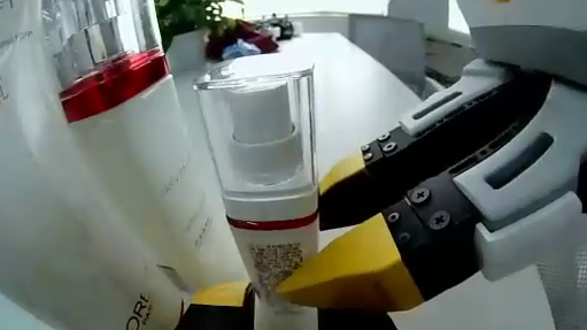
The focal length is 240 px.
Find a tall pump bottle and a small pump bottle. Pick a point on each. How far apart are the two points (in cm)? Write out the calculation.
Tall pump bottle: at (133, 143), depth ≈ 6.2 cm
Small pump bottle: at (268, 189), depth ≈ 6.5 cm
Difference across the image ≈ 4.2 cm
Depth difference = 6.5 - 6.2 = 0.3 cm
Distance = √(difference across the image² + depth difference²) = √(4.2² + 0.3²) = 4.2 cm
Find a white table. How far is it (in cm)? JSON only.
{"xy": [369, 91], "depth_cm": 38.2}
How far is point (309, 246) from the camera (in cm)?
7.7
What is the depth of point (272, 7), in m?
1.692
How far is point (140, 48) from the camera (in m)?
0.063
